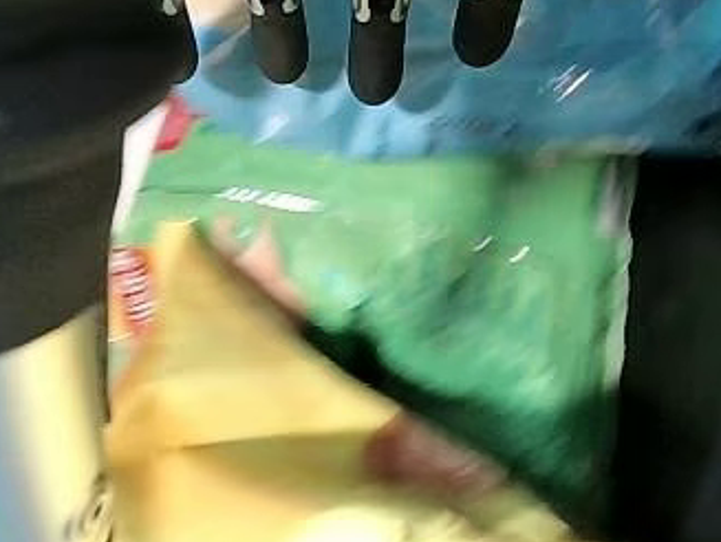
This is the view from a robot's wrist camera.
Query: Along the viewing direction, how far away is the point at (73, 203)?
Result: ~0.055 metres
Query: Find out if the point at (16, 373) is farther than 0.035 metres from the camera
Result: yep
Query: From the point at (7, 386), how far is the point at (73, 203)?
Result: ~0.018 metres
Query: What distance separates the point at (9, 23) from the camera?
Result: ~0.044 metres
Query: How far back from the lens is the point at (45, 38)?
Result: ~0.047 metres
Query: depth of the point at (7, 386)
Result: ~0.059 metres
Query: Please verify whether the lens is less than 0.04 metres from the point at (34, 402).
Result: nope
